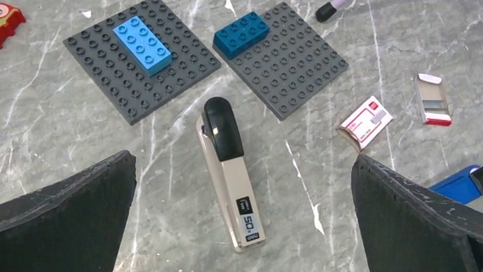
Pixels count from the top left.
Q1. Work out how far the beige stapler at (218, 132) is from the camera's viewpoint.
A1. 350 mm

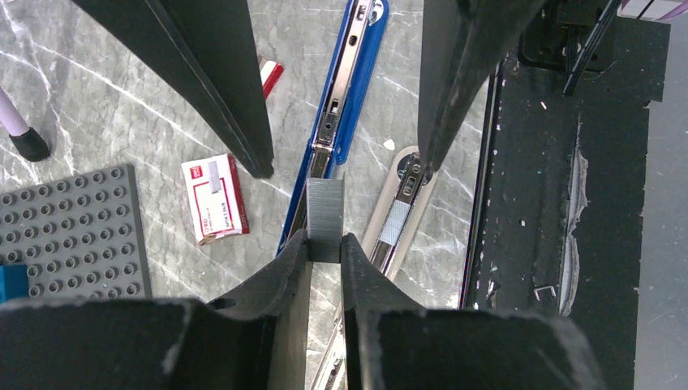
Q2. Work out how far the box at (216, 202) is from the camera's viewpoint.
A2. 278 mm

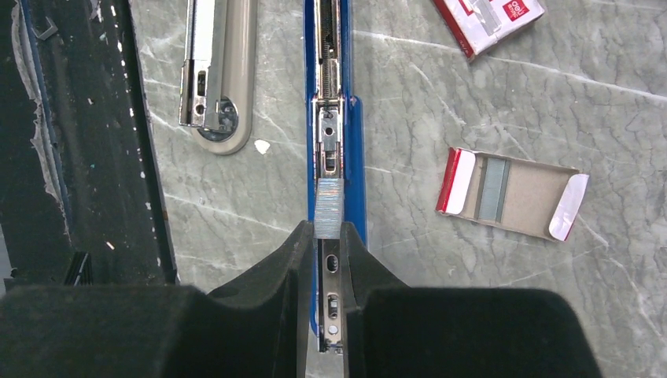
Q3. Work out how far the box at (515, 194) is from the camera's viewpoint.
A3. 193 mm

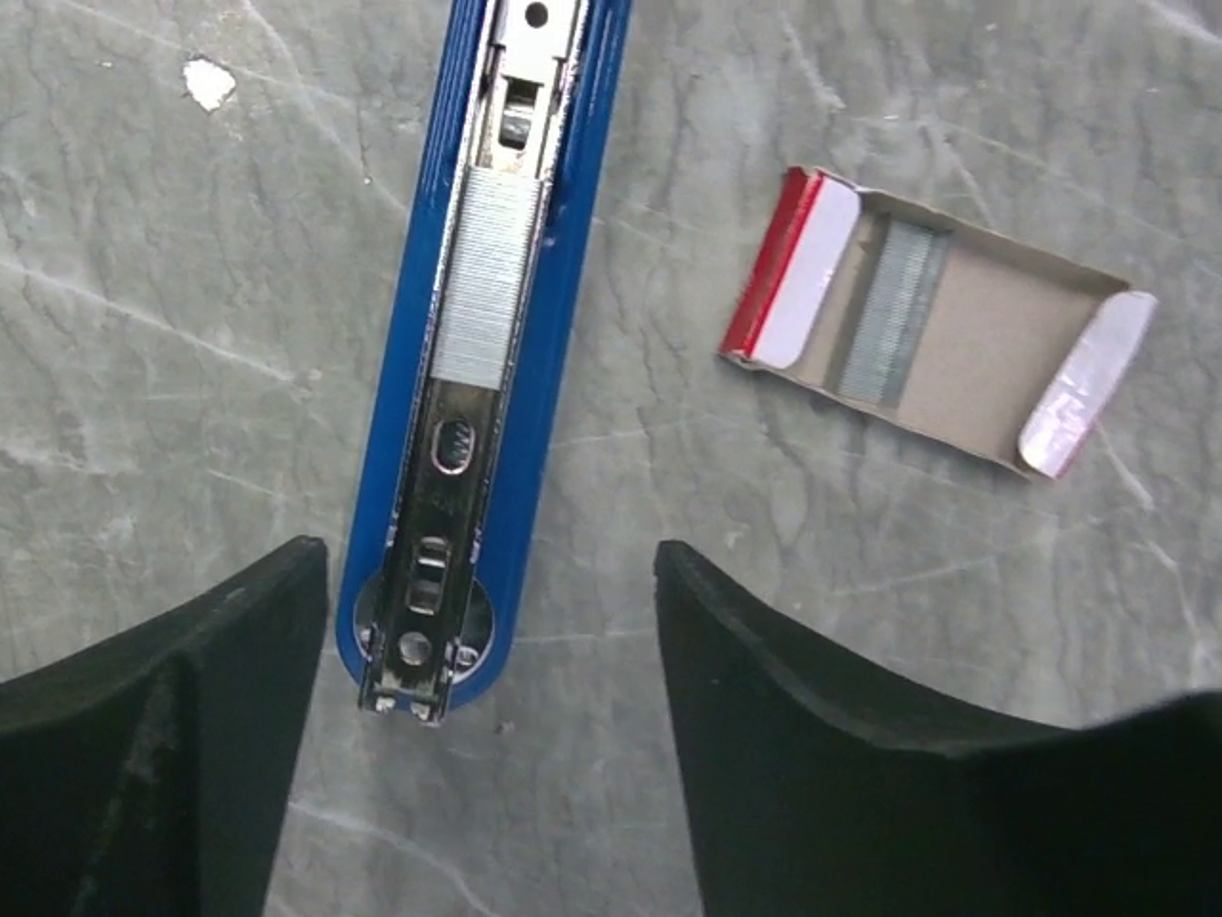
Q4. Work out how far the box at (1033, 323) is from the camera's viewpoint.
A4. 164 mm

